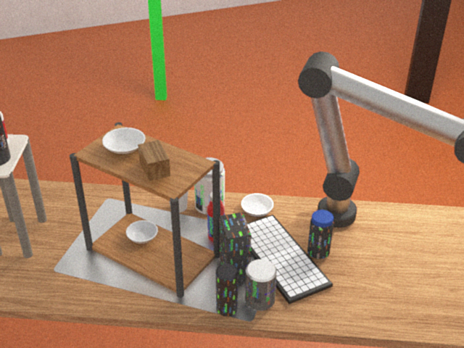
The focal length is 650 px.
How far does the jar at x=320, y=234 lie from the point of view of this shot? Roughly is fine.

1.7 m

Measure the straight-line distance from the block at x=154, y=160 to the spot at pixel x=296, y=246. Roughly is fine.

0.5 m

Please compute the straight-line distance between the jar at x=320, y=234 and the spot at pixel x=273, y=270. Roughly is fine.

0.2 m

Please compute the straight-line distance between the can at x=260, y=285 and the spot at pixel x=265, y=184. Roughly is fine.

1.8 m

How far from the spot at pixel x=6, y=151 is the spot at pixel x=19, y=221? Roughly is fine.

0.2 m

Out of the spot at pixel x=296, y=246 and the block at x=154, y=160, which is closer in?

the block at x=154, y=160

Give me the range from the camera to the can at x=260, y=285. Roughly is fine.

1.5 m

